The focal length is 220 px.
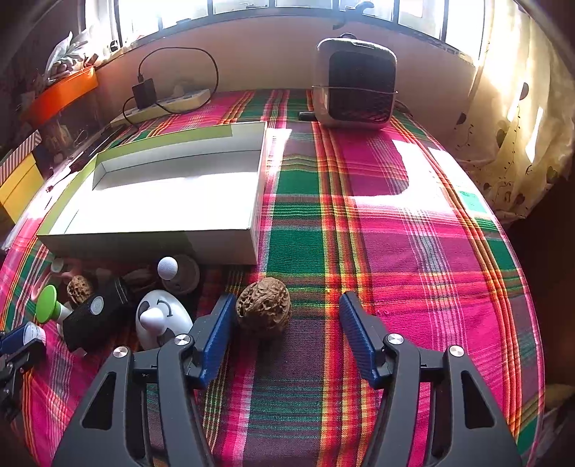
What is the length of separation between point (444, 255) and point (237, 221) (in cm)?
16.7

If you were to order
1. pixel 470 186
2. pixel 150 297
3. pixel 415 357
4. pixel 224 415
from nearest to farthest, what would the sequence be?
pixel 415 357
pixel 224 415
pixel 150 297
pixel 470 186

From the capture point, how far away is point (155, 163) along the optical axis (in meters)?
0.224

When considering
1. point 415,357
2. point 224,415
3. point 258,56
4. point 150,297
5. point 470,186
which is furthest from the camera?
point 258,56

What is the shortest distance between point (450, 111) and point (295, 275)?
64.7 centimetres

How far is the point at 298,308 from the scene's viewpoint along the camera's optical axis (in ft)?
0.406

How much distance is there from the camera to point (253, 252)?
131mm

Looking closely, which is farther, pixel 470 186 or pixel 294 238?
pixel 470 186

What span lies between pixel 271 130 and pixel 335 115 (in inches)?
3.48

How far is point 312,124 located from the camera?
0.937ft

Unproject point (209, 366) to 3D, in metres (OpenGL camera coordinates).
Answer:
(-0.029, -0.047, -0.070)

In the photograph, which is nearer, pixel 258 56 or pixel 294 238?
pixel 294 238

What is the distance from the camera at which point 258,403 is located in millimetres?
90

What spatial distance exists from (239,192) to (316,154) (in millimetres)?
100

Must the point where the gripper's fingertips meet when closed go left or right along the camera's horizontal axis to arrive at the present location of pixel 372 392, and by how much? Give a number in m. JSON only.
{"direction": "right", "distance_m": 0.045}

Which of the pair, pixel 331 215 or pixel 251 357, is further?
pixel 331 215

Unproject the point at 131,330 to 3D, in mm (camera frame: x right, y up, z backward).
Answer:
(-101, -59, -110)

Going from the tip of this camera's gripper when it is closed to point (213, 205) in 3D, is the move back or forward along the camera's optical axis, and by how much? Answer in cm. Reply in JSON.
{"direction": "forward", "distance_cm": 4.7}

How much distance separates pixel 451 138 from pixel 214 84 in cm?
66.7

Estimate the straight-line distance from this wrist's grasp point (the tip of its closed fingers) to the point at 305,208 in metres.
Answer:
0.078

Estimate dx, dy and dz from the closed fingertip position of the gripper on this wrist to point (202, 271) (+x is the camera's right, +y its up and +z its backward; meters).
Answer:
(-0.057, 0.016, -0.010)

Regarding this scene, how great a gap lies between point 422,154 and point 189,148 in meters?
0.301

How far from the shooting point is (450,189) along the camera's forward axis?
199 mm

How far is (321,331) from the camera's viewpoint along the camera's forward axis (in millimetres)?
115

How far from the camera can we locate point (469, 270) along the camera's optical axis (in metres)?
0.134

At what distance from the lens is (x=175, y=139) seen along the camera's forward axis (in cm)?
20.9

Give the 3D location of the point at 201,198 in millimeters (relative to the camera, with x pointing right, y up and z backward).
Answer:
(-74, 37, -182)
